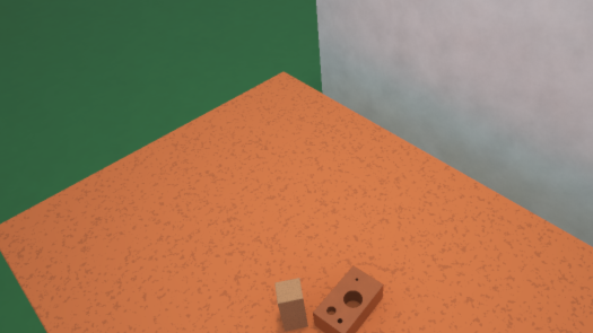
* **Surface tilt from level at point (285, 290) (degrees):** 0°
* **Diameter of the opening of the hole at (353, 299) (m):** 0.03 m
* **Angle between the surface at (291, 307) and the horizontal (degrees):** 90°
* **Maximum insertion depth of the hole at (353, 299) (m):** 0.03 m
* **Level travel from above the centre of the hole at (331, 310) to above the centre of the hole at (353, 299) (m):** 0.04 m
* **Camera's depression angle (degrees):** 44°
